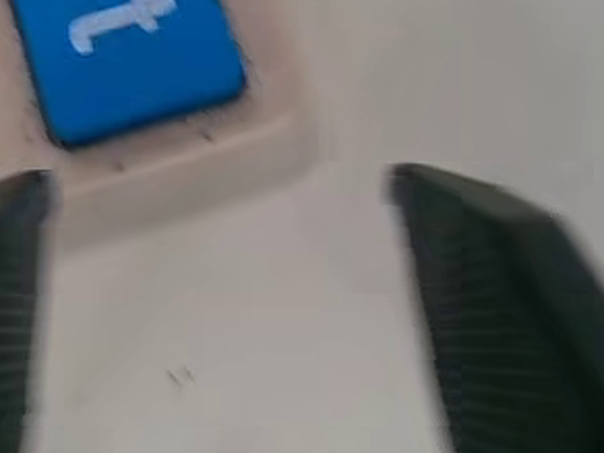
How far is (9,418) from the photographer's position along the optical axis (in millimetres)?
78

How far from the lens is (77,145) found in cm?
11.9

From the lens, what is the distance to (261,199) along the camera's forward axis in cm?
13.7

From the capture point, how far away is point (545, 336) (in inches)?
2.81

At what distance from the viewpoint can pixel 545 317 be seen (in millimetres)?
72

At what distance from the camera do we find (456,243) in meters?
0.088

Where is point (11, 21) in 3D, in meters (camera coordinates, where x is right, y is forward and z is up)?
(-0.046, 0.124, 0.033)

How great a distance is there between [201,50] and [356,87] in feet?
0.112

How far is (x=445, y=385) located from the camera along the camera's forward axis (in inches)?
3.62

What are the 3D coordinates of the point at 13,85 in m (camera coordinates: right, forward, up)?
(-0.045, 0.122, 0.022)

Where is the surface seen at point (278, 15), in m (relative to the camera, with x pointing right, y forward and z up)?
(-0.004, 0.137, 0.036)

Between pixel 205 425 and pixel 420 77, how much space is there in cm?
6.9

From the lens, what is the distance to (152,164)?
0.402ft

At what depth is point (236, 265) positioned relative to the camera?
13.5cm
